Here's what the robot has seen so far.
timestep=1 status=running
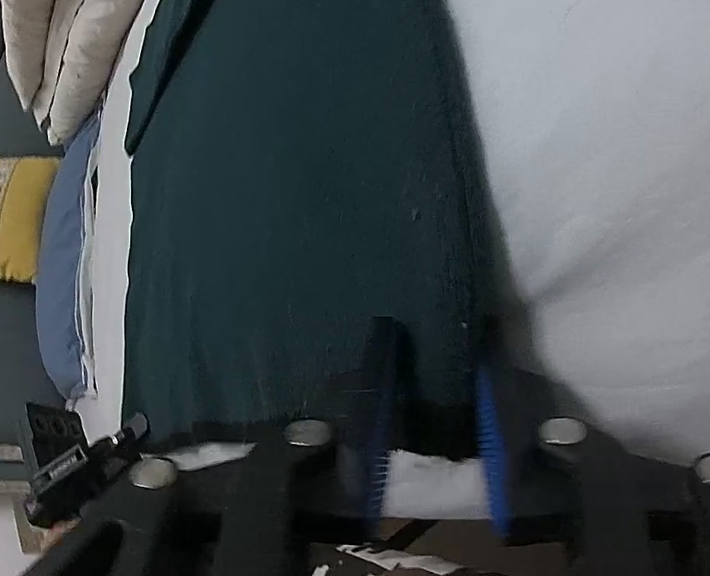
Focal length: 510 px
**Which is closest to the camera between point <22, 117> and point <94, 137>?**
point <94, 137>

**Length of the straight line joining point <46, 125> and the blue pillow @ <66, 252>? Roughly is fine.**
about 45 cm

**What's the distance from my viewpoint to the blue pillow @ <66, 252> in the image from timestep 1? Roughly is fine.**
about 122 cm

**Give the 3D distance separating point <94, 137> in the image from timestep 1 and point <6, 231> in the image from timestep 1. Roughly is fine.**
about 49 cm

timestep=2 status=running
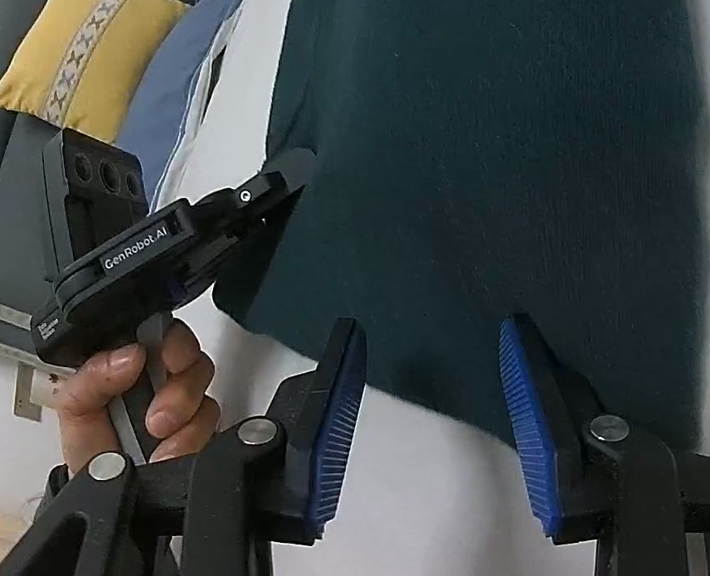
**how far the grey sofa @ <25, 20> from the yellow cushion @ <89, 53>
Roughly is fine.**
about 39 cm

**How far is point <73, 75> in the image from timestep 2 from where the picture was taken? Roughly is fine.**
about 112 cm

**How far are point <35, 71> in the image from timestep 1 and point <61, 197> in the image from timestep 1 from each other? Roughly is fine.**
about 36 cm

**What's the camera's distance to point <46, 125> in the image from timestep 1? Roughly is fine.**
about 134 cm

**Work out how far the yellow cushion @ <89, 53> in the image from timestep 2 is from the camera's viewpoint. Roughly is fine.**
about 112 cm

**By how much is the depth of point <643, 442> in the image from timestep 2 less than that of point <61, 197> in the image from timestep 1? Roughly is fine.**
120 cm

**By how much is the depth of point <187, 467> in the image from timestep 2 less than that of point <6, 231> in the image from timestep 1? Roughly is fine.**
127 cm

